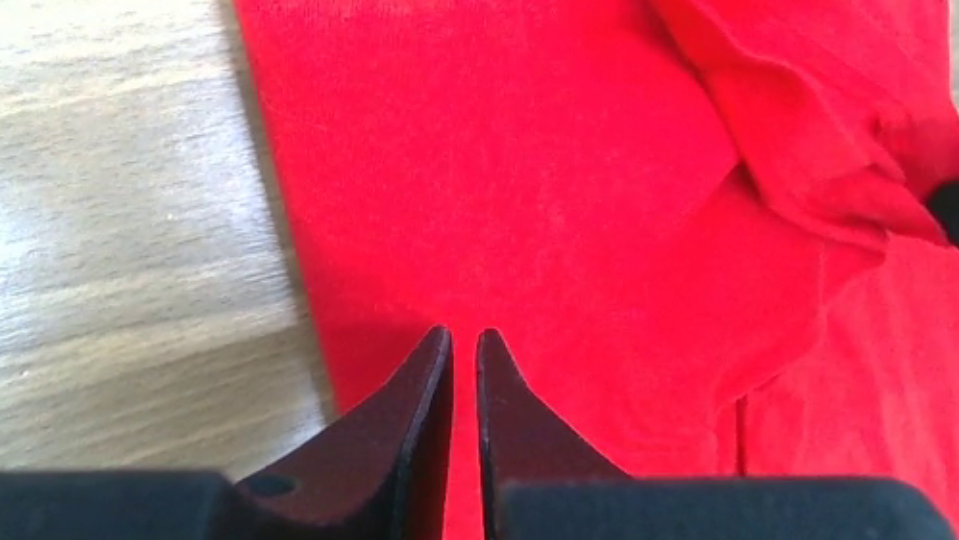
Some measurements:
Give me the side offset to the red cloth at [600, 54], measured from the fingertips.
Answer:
Approximately 1.4 inches to the right.
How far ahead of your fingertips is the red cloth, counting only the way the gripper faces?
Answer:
3.3 inches ahead.
